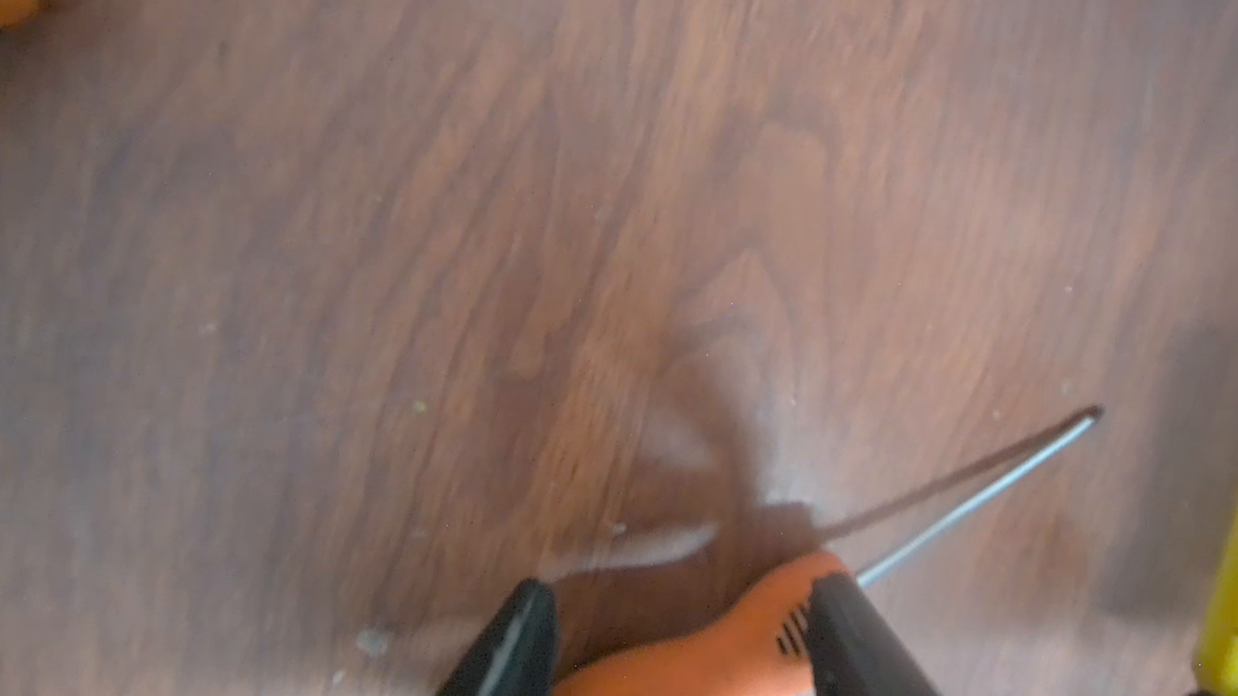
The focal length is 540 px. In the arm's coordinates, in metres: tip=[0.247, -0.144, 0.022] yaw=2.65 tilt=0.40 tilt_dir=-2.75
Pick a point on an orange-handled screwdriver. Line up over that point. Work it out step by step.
Orange-handled screwdriver: at (704, 659)
Going straight down, the gripper lands at: (671, 551)
Gap right in the picture ≈ 0.002 m
Gap up in the picture ≈ -0.009 m
Picture right, in the arm's axes = (cos(yaw), sin(yaw)) = (cos(2.65), sin(2.65)) = (-0.882, 0.472)
Picture up, in the arm's axes = (-sin(yaw), cos(yaw)) = (-0.472, -0.882)
Move = gap right * picture right + gap up * picture up = 0.002 * (-0.882, 0.472) + (-0.009) * (-0.472, -0.882) = (0.002, 0.009) m
Goal = tip + move = (0.247, -0.144) + (0.002, 0.009) = (0.249, -0.135) m
Distance to move = sqrt(0.002^2 + 0.009^2) = 0.009 m
Lined up before moving (within 0.02 m)? 0.009 < 0.02, so yes
